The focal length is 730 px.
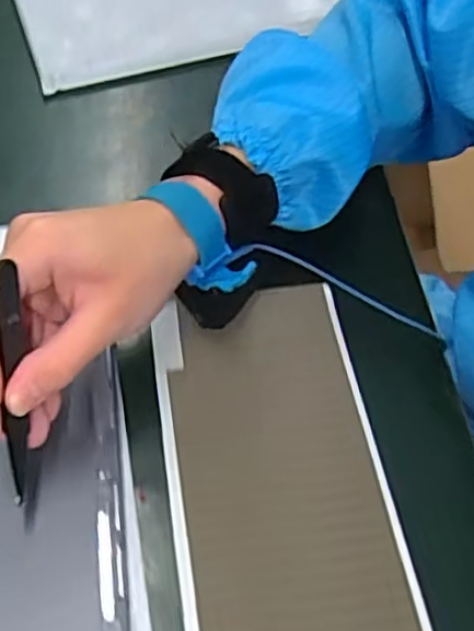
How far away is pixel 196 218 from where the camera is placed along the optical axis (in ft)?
1.18

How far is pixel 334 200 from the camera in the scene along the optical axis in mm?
399

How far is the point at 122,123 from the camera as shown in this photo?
52.0 cm

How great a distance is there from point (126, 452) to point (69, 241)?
0.13m

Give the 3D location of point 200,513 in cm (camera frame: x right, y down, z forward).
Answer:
(-2.3, 10.6, 43.5)

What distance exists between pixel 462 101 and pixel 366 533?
240 millimetres

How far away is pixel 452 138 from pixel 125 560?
0.29 m

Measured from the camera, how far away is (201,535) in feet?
1.41

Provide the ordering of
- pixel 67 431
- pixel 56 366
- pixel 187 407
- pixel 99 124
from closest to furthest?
pixel 56 366 → pixel 67 431 → pixel 187 407 → pixel 99 124

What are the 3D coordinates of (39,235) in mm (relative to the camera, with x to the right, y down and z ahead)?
(-88, -36, 317)

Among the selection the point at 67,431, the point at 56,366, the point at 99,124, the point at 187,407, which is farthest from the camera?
the point at 99,124

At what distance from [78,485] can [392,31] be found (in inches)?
11.62

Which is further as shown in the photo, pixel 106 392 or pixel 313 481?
pixel 313 481

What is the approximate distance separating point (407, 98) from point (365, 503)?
0.752ft

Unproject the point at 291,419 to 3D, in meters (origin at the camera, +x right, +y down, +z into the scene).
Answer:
(0.030, 0.058, 0.455)

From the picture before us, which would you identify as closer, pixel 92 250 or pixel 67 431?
pixel 92 250

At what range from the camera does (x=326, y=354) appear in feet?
1.51

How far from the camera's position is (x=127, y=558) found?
0.37 metres

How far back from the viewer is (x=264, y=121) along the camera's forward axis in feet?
1.24

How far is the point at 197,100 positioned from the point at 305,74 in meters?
0.16

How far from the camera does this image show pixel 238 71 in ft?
1.33

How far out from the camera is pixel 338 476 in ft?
1.48

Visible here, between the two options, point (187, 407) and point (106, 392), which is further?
point (187, 407)
